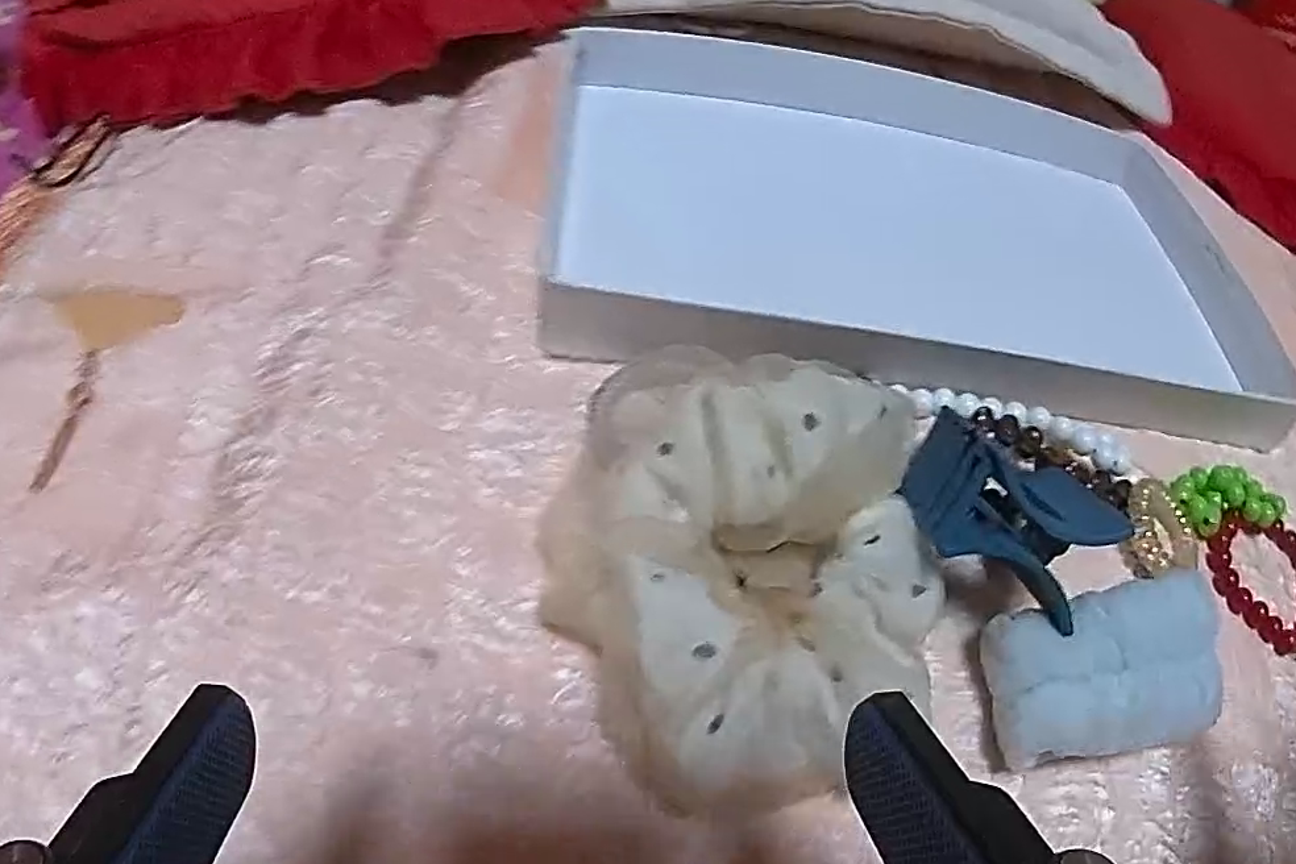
From the camera, which is not to the right of the other, the cream scrunchie at [743, 567] or the light blue scrunchie at [1104, 671]?
the cream scrunchie
For the light blue scrunchie at [1104, 671] to have a smaller x coordinate than the cream scrunchie at [743, 567], which way must the x-axis increase across the image: left or right?
left
Suppose the picture is shown in a mirror. Does the empty white tray at [889, 343] then appear on the right?
no
If the image were cropped to keep only x >= width / 2, would the part of the empty white tray at [889, 343] be cut out?
no
